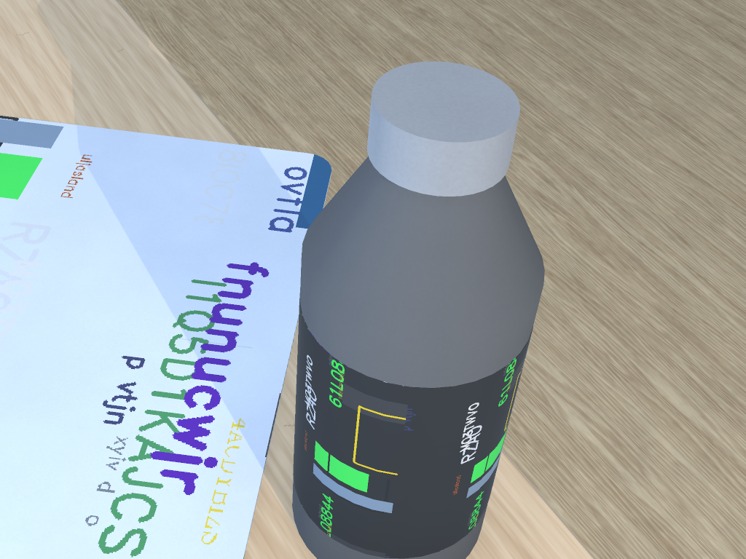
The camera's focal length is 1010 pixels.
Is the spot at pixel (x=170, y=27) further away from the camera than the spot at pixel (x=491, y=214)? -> Yes.
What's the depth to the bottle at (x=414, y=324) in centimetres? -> 21.0
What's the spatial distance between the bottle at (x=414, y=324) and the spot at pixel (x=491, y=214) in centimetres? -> 2.8
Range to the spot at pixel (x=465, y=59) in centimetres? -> 225.9
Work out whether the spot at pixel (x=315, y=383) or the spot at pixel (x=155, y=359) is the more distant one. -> spot at pixel (x=155, y=359)
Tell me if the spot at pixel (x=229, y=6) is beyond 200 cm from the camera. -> Yes.
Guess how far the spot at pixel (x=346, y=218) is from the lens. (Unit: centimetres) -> 21.6
